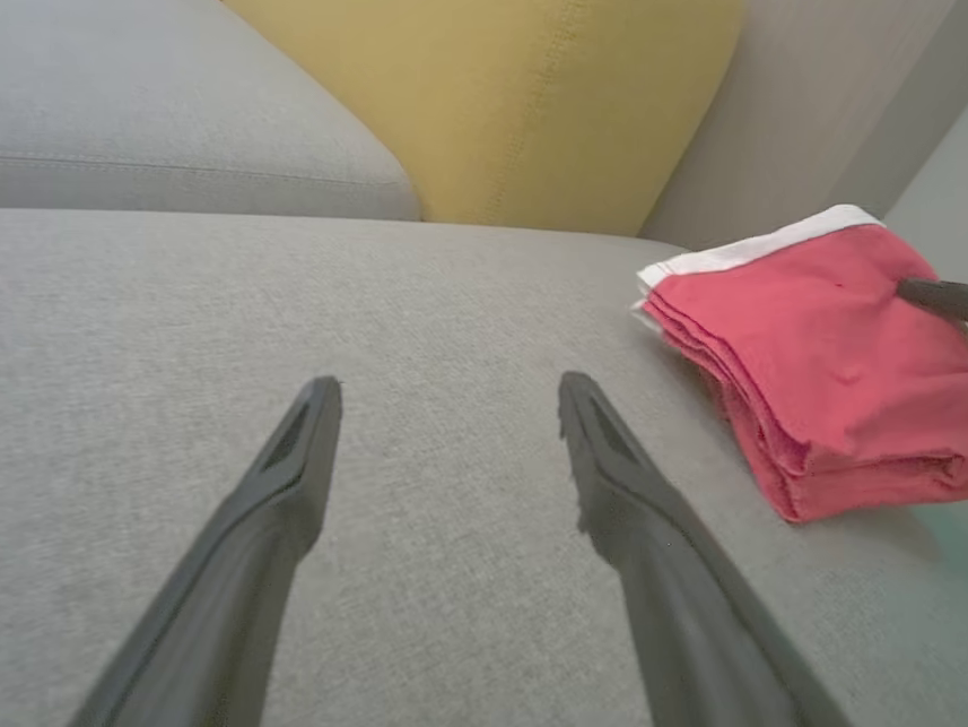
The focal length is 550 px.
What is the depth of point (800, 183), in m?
0.643
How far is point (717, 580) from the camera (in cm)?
6.4
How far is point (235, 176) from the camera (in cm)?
48.5
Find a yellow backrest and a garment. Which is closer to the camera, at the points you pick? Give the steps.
Yellow backrest: at (519, 35), depth: about 54.4 cm
Garment: at (870, 403), depth: about 25.6 cm
Comparison: 25.6 < 54.4
Answer: garment
